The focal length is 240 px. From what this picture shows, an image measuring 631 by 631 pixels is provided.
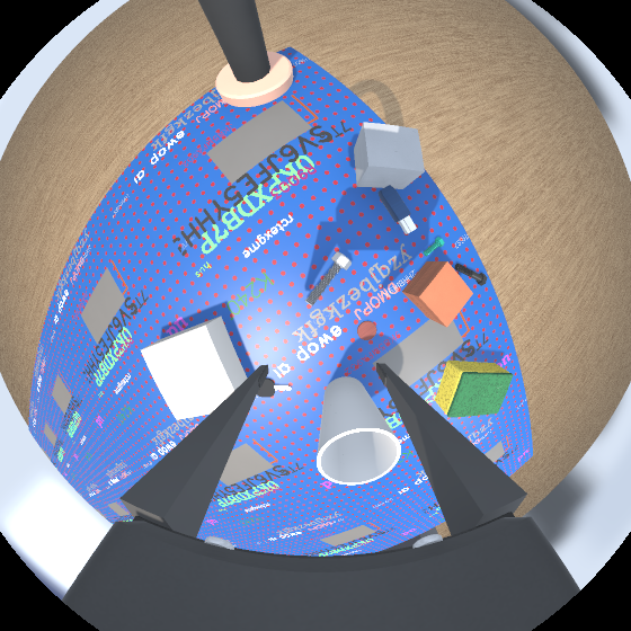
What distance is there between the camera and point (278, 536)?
329 millimetres

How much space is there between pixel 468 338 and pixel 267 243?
0.250m

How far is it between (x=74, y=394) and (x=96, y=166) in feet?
4.769

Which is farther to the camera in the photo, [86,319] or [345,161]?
[86,319]

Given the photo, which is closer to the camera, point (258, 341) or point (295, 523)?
point (258, 341)

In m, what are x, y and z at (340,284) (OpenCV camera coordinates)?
(0.025, -0.030, 0.230)

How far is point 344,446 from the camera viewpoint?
7.95 inches

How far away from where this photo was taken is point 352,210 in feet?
0.705

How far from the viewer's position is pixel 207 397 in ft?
0.692

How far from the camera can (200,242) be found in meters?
0.219

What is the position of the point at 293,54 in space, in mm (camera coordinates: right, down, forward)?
(-28, -328, 167)

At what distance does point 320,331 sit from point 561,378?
7.098 feet

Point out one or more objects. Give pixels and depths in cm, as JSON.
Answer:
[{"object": "plug", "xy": [397, 209], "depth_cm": 20.1}, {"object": "box", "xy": [195, 369], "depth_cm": 20.5}, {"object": "cup", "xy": [355, 449], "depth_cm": 19.9}, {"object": "bolt", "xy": [338, 264], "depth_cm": 21.4}, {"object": "coin", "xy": [366, 330], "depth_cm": 23.8}, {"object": "key", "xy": [270, 388], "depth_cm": 24.9}]

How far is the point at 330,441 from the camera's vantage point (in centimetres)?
15.1

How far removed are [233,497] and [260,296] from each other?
1.109ft

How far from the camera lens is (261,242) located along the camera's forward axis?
0.725 ft

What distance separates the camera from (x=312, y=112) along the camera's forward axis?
7.49 inches
